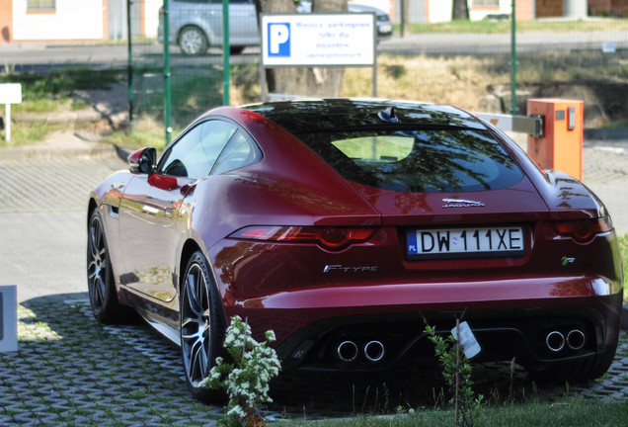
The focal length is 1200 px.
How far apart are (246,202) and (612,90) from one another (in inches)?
694

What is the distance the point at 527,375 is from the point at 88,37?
42889mm

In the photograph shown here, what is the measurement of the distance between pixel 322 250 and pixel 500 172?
41.3 inches

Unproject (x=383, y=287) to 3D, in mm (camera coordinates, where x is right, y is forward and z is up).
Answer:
(303, 5223, -320)

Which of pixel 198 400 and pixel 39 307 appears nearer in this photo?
pixel 198 400

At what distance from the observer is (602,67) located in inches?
915

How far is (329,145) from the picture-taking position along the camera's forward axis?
5750 mm

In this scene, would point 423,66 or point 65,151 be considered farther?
point 423,66

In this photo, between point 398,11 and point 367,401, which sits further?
point 398,11

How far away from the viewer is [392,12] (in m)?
44.6

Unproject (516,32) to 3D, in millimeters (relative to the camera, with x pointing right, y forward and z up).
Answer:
(3752, 22203, 3350)

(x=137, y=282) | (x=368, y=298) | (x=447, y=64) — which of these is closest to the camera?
(x=368, y=298)

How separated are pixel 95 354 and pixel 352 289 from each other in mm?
2351

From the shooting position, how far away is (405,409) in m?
5.68

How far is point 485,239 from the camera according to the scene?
17.6ft

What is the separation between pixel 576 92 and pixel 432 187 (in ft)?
56.8

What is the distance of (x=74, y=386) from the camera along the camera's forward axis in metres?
6.14

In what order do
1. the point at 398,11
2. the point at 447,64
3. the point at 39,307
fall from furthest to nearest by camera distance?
1. the point at 398,11
2. the point at 447,64
3. the point at 39,307

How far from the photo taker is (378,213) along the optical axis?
522cm

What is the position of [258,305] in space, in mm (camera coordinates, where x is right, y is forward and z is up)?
(-245, 5281, -406)

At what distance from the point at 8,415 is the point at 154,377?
1062 millimetres

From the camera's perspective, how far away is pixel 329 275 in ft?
17.1

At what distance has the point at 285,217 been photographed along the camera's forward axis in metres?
5.28
